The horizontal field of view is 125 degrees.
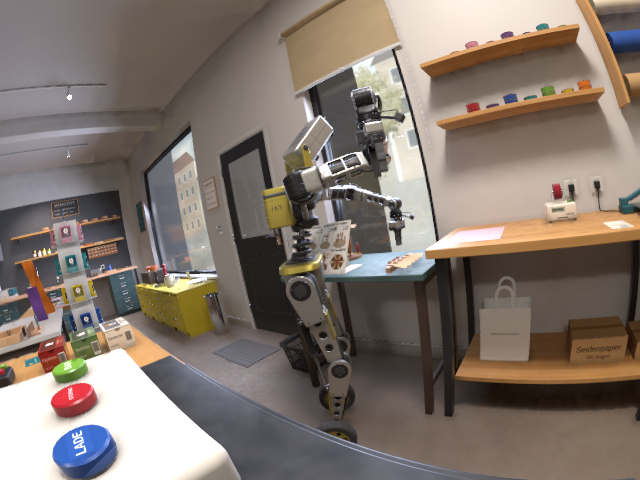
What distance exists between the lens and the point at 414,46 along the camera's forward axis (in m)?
1.528

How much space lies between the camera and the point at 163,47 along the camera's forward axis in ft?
7.873

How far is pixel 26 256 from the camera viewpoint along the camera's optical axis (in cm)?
367.7

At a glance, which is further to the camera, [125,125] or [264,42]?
[125,125]

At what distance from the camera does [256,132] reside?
8.446 ft

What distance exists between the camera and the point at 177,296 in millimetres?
3130

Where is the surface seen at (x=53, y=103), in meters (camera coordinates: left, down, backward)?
(3.412, -1.748, -2.371)

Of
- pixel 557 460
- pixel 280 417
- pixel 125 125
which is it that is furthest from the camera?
pixel 125 125

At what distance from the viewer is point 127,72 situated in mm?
2572

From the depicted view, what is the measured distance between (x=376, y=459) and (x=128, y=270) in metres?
6.128

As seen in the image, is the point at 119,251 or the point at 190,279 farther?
the point at 119,251

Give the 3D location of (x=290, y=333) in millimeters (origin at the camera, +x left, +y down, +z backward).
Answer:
(294, 931, -2822)

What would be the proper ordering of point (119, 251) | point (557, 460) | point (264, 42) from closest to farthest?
point (557, 460) < point (264, 42) < point (119, 251)

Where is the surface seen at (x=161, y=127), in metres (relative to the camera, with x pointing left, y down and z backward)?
(2.530, -1.795, -3.996)

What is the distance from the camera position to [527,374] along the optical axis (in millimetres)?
1025

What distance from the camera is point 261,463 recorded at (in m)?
0.118

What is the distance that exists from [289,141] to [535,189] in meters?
1.857

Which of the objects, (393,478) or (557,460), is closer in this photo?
(393,478)

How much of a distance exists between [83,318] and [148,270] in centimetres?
279.9

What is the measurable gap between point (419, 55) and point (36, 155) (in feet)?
19.621

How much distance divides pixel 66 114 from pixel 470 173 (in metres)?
4.745

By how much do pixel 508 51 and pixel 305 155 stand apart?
4.187 ft

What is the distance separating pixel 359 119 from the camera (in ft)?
2.393
